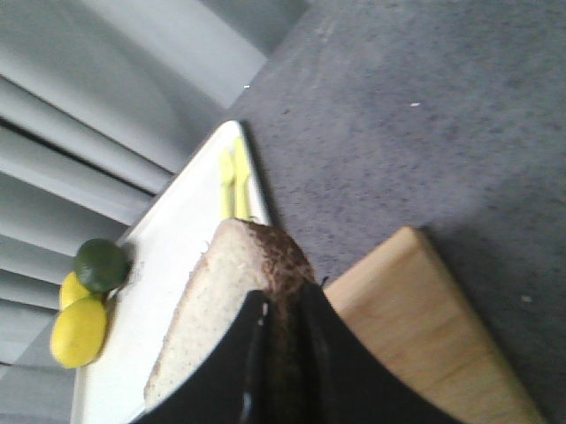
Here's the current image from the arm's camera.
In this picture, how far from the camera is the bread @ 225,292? 5.7 inches
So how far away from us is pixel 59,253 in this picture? 29.6 inches
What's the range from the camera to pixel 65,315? 21.4 inches
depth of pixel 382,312 9.7 inches
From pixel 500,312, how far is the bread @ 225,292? 5.8 inches
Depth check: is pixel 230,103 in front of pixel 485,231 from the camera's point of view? nope
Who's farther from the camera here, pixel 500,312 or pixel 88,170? pixel 88,170
